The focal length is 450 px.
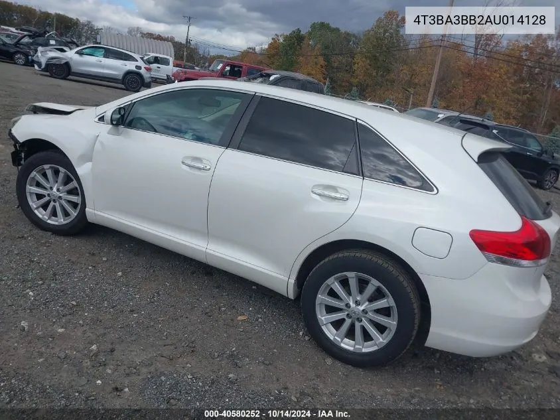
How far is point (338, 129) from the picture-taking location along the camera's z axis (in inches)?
127

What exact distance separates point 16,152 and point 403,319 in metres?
3.87

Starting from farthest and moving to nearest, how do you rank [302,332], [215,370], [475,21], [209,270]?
[475,21], [209,270], [302,332], [215,370]

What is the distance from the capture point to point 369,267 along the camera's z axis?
2869mm

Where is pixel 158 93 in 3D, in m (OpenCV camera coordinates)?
(-1.04, -1.01, 3.90)

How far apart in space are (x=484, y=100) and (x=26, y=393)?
4086 centimetres

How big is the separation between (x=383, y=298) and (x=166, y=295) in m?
1.75

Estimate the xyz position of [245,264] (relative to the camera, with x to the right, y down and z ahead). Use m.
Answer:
(-0.26, 0.41, 3.38)

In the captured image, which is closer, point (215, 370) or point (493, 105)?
point (215, 370)

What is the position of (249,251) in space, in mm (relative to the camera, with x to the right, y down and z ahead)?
(-229, 306, 3360)

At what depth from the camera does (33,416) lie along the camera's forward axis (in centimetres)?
230

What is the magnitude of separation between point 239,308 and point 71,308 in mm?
1237

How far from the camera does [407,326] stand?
2.83 metres

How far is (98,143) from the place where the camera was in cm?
393

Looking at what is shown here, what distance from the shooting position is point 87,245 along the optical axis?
168 inches

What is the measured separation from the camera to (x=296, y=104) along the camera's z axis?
3.42 meters

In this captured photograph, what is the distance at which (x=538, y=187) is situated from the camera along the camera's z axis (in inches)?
554

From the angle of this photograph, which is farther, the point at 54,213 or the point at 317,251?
the point at 54,213

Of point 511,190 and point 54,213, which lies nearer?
point 511,190

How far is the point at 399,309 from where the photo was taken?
111 inches

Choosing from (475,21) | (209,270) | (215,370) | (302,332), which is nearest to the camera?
(215,370)

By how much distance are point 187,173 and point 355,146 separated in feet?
4.25

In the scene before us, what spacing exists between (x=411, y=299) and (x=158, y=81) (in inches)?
1127
